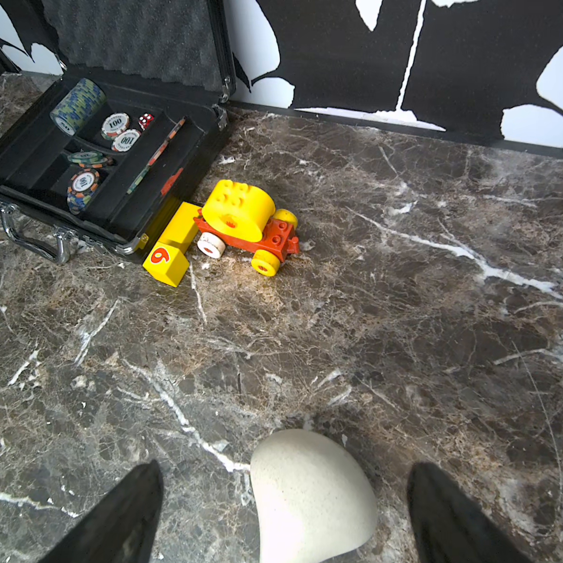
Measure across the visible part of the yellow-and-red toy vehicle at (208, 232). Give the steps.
Real size ≈ 15.2 cm
Opposite edges: (159, 237), (297, 223)
Apparent size = sqrt((297 - 159)^2 + (237 - 223)^2) = 139 px
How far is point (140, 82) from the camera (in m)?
0.428
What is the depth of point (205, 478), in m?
0.260
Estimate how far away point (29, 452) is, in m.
0.290
